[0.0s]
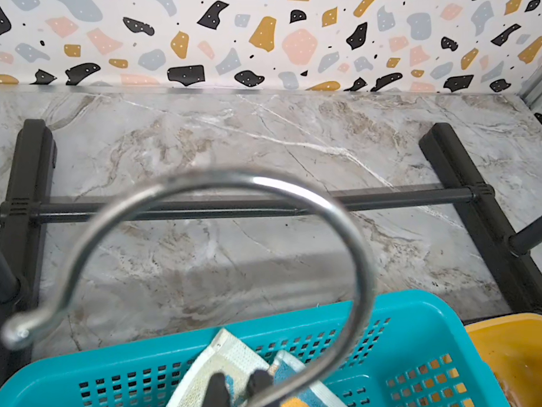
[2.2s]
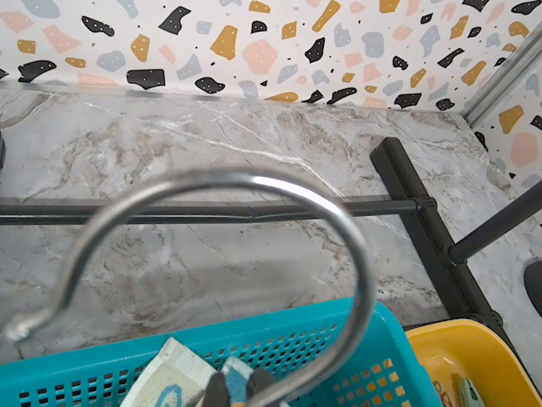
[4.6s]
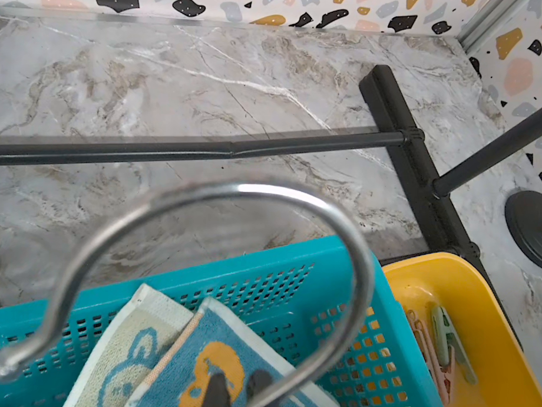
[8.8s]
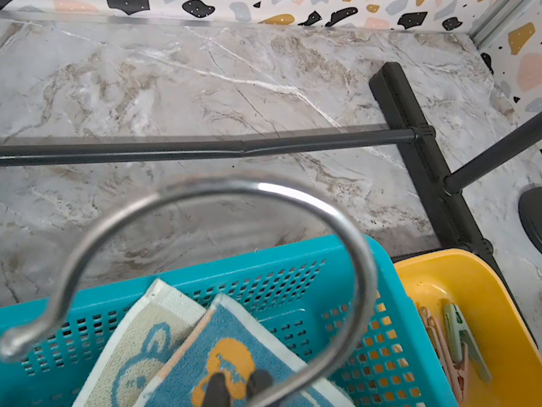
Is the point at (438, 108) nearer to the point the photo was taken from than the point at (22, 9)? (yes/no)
No.
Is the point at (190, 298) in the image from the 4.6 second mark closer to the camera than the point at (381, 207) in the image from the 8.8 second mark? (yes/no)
Yes.
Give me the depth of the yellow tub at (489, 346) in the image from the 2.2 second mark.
17.9 inches.
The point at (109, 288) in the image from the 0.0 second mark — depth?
15.3 inches.
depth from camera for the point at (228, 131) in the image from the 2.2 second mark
22.8 inches.
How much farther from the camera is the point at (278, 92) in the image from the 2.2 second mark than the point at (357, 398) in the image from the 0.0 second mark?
9.7 inches.
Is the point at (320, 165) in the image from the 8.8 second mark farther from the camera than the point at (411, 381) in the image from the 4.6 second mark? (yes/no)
Yes.
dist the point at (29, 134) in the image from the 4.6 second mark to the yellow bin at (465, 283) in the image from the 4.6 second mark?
19.2 inches.
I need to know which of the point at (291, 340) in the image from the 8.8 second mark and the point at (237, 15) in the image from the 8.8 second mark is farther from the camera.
The point at (237, 15) in the image from the 8.8 second mark.
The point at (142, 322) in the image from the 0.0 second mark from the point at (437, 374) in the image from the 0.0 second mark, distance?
10.3 inches.
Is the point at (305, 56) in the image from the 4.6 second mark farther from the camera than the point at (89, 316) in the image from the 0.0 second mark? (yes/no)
Yes.
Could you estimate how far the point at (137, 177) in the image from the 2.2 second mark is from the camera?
18.7 inches.
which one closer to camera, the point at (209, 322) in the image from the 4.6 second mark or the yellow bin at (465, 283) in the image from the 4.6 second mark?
The point at (209, 322) in the image from the 4.6 second mark.
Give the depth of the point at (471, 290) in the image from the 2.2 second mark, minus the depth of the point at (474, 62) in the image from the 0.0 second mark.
-6.7 inches.
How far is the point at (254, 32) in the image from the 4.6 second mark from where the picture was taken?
23.0 inches.
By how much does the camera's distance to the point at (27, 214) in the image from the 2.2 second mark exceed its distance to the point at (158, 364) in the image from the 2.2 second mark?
4.0 inches.
